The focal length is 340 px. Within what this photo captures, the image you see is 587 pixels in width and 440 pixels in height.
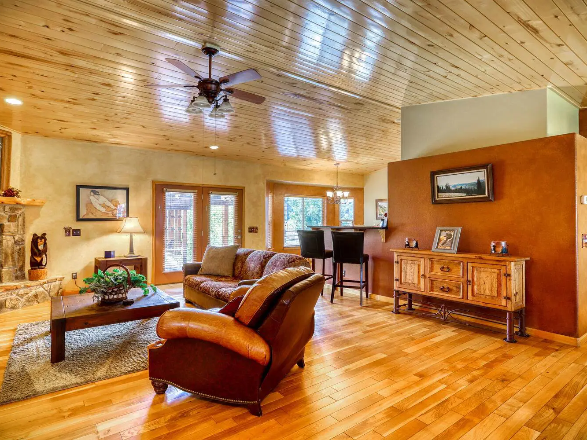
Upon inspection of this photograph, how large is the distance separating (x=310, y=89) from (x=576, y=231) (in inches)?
122

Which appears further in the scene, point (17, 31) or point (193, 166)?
point (193, 166)

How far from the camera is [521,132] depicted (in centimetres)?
392

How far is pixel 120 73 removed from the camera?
134 inches

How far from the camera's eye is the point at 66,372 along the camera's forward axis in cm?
276

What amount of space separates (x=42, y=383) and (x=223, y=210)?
4840 millimetres

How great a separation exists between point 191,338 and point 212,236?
16.1 feet

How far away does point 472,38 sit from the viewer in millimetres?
2812

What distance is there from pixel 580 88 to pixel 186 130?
5.09 meters

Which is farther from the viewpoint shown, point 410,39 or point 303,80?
point 303,80

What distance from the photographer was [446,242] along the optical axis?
13.5 ft

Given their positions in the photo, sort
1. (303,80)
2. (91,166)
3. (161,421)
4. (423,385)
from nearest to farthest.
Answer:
(161,421), (423,385), (303,80), (91,166)

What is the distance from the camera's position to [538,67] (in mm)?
3311

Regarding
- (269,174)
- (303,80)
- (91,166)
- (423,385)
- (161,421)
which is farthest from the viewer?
(269,174)

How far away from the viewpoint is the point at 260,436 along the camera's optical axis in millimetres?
1928

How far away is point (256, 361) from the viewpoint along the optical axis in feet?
6.87

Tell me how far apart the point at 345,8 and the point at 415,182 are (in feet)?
9.16

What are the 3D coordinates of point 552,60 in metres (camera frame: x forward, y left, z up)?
(3.15, -2.43, 1.50)

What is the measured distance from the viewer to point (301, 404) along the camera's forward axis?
225 centimetres

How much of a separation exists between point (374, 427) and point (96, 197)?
5.65m

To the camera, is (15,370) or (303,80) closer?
(15,370)

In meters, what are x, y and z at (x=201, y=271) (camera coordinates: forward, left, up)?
(4.91, 1.32, -0.74)

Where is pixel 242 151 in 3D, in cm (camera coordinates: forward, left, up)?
(657, 97, 131)
